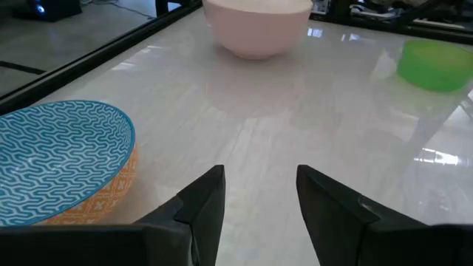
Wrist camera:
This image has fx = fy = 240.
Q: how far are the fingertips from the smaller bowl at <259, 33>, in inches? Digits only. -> 12.4
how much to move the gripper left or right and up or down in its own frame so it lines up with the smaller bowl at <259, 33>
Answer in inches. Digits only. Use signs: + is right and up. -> (0.8, 3.0)
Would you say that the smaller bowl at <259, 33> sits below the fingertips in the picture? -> no
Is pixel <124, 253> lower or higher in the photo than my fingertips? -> lower
